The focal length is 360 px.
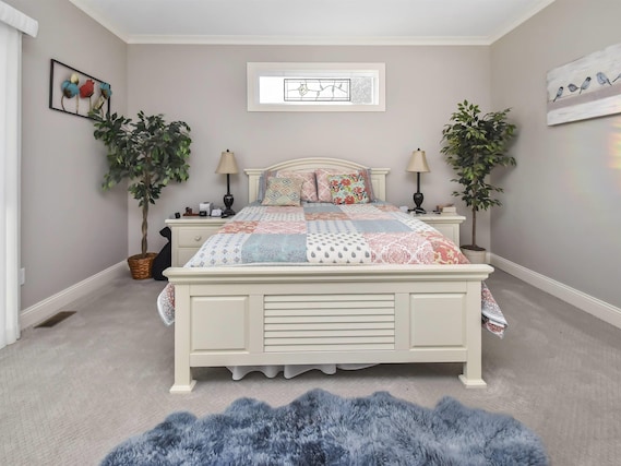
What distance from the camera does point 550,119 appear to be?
298cm

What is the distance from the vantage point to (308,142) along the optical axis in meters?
4.03

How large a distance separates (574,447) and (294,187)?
2.73m

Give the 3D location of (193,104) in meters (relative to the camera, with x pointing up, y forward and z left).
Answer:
(1.43, 3.99, 1.29)

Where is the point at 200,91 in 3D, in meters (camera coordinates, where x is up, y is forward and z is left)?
(1.57, 3.99, 1.22)

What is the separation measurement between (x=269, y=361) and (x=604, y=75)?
2896mm

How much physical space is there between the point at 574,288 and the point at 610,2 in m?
2.06

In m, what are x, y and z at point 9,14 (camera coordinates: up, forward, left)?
(1.28, 2.14, 1.76)

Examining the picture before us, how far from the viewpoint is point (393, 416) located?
1.45 metres

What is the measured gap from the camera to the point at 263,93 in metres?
4.06

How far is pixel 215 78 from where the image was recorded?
398cm

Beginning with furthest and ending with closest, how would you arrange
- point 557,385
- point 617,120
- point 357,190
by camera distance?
1. point 357,190
2. point 617,120
3. point 557,385

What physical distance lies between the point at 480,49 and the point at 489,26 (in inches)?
14.6

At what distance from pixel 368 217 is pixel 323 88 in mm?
2260

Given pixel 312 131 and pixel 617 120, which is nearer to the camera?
pixel 617 120

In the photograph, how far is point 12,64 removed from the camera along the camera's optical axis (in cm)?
222

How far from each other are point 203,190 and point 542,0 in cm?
372

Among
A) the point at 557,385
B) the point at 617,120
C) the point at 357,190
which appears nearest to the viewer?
the point at 557,385

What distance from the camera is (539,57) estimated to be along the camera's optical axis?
10.3 ft

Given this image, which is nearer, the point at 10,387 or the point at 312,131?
the point at 10,387

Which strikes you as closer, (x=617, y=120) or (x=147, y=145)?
(x=617, y=120)

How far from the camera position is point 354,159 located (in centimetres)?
405

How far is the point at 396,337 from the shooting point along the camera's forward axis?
1.71m
